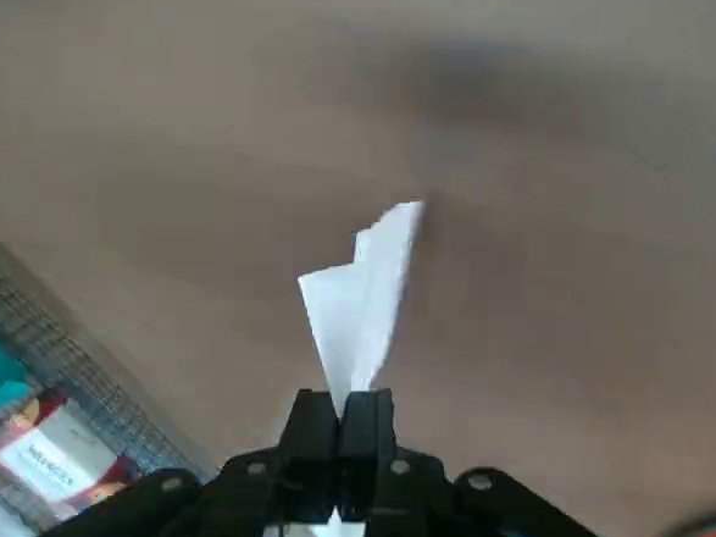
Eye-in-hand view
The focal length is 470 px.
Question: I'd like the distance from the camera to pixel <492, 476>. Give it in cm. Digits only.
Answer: 9.8

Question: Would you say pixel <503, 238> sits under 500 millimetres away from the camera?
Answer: Yes.

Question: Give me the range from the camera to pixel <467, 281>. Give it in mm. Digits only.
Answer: 323

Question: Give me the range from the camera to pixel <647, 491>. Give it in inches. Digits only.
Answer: 14.9

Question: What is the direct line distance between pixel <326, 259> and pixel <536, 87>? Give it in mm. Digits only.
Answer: 174

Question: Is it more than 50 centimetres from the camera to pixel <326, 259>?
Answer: No.

